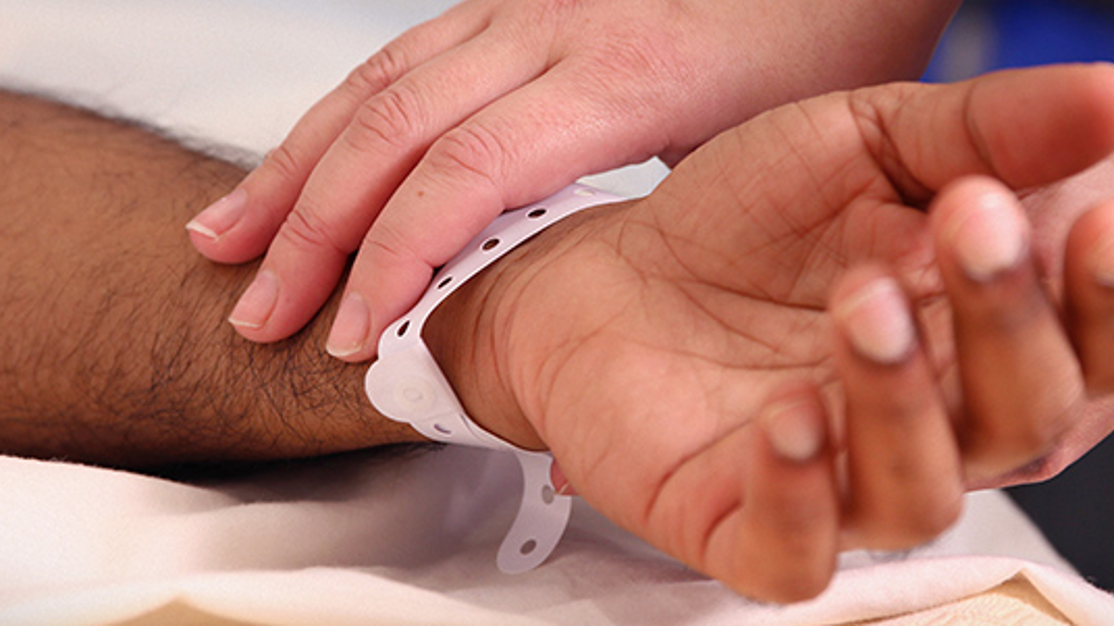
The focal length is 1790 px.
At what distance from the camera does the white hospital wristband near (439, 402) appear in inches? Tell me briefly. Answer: About 15.8 in from the camera.
